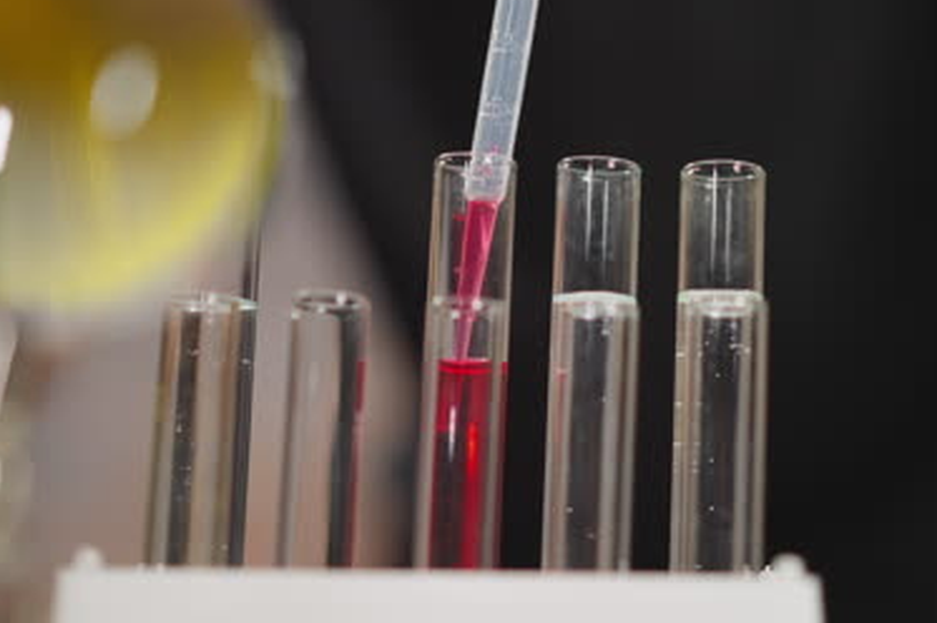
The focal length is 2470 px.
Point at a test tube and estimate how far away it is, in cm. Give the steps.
Location: (465, 375)
Edge pixels: (455, 566), (465, 154)
Size in pixels = √((465 - 455)² + (566 - 154)²) = 412 px
Real size ≈ 8.2 cm
Depth = focal length · real size / size in pixels = 2470 · 8.2 / 412 = 49.2 cm
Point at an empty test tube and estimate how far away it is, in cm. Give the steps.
Location: (594, 368)
Edge pixels: (584, 568), (599, 157)
Size in pixels = √((599 - 584)² + (568 - 157)²) = 411 px
Real size ≈ 8.2 cm
Depth = focal length · real size / size in pixels = 2470 · 8.2 / 411 = 49.3 cm
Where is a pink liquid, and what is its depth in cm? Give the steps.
Location: (463, 468)
Edge pixels: (463, 566), (465, 360)
Size in pixels = √((465 - 463)² + (566 - 360)²) = 206 px
Real size ≈ 4.1 cm
Depth = focal length · real size / size in pixels = 2470 · 4.1 / 206 = 49.2 cm
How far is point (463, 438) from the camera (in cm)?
49.0
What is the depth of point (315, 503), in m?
0.487
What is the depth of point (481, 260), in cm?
49.7
